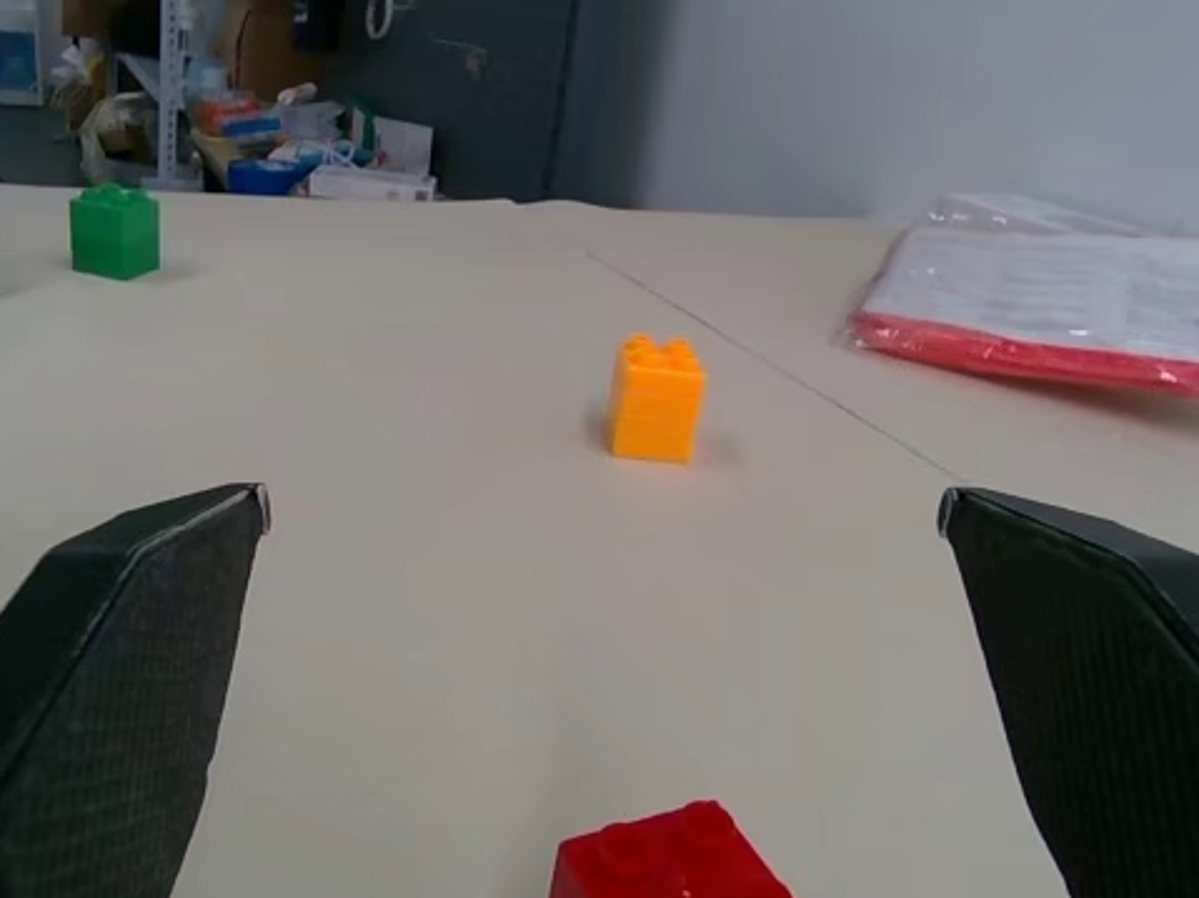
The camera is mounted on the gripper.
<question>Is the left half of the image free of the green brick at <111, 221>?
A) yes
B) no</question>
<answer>B) no</answer>
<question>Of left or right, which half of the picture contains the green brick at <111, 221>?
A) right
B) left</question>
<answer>B) left</answer>
